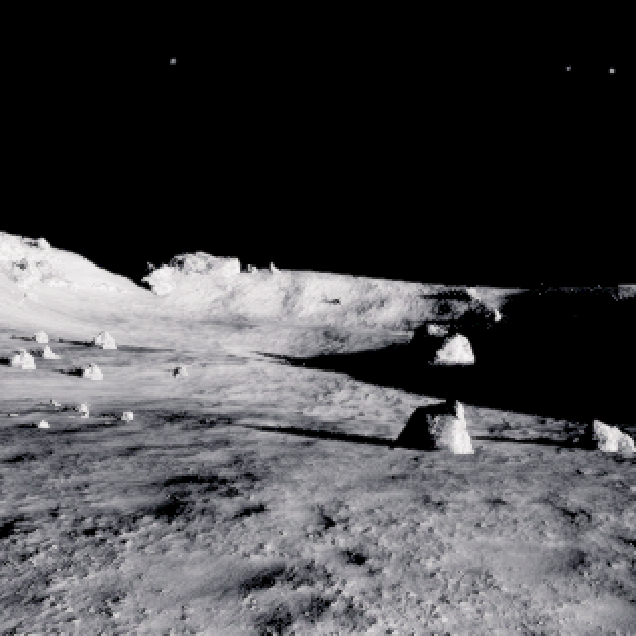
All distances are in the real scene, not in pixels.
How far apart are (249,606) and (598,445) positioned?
630 inches

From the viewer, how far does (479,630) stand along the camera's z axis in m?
5.98

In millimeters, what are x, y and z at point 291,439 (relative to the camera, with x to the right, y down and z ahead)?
(-718, 3133, 16192)

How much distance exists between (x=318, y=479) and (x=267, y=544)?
3.70 meters

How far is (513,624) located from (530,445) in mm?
14096

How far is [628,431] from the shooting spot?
2759 centimetres

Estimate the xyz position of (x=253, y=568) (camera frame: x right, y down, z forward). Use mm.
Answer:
(-713, 2722, 6792)

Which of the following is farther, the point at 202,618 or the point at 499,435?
the point at 499,435

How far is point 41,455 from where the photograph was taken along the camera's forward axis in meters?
11.4

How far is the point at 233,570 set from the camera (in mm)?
6671

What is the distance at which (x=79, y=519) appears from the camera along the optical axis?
776 cm

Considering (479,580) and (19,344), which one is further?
(19,344)

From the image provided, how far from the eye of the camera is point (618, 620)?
656 cm

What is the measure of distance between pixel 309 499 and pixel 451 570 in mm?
2808

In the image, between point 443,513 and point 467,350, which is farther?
point 467,350

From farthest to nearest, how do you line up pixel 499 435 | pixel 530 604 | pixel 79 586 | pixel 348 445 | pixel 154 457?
pixel 499 435 → pixel 348 445 → pixel 154 457 → pixel 530 604 → pixel 79 586

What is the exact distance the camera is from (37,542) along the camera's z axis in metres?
6.88

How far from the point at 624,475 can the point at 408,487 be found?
5.77 metres

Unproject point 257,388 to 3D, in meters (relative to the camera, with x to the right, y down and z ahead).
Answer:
(-3.26, 3.83, 33.29)

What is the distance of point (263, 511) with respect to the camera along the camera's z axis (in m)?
8.86

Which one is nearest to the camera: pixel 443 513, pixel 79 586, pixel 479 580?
pixel 79 586

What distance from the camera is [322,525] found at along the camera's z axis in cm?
851

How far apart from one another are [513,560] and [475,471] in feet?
17.5
